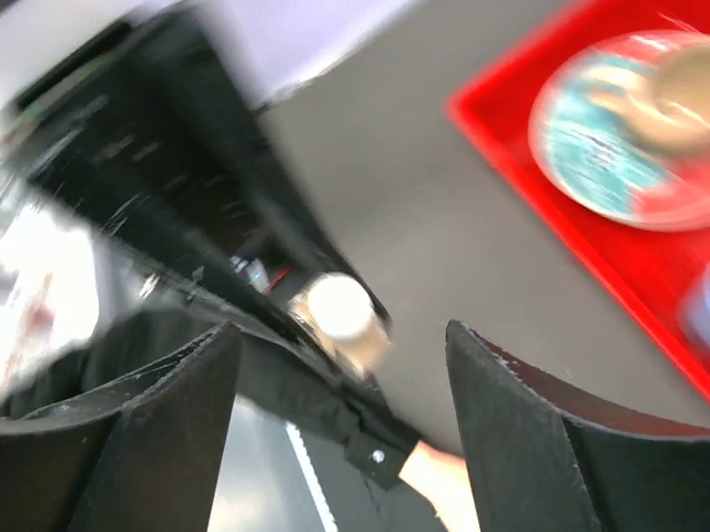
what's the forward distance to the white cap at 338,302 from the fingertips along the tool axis 0.6cm
